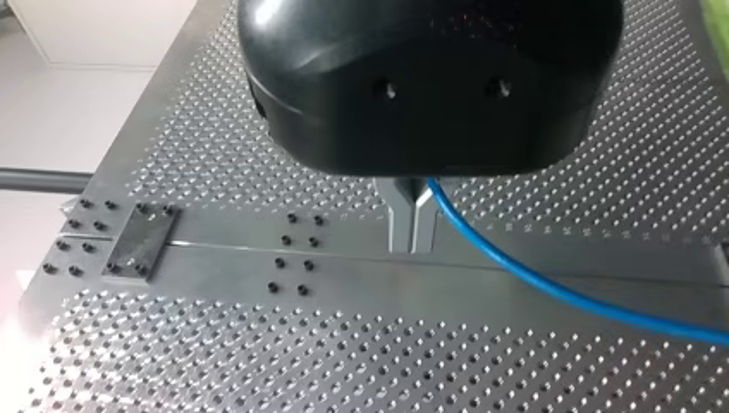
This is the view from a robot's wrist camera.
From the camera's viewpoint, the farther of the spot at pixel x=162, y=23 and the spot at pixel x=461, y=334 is the spot at pixel x=162, y=23.
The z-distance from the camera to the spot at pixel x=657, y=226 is 55.4 cm.
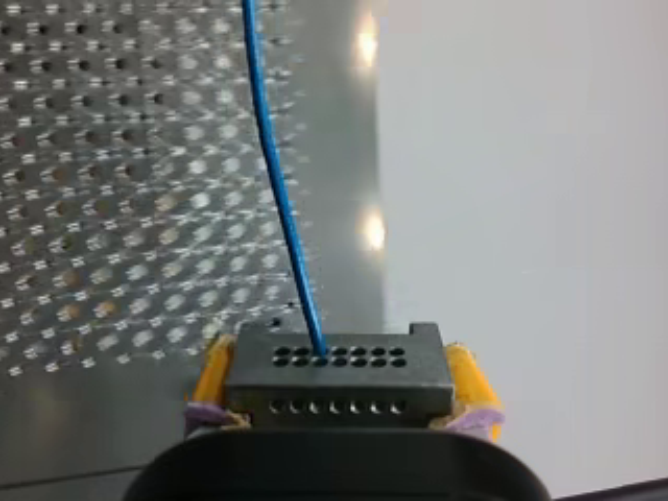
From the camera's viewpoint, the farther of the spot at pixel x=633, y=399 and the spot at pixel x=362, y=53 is the spot at pixel x=633, y=399.
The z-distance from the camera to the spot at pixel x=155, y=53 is 36.5 cm.
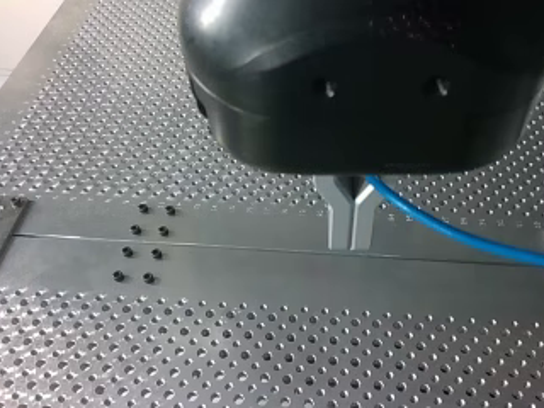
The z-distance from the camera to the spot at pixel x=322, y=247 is 54.4 cm.
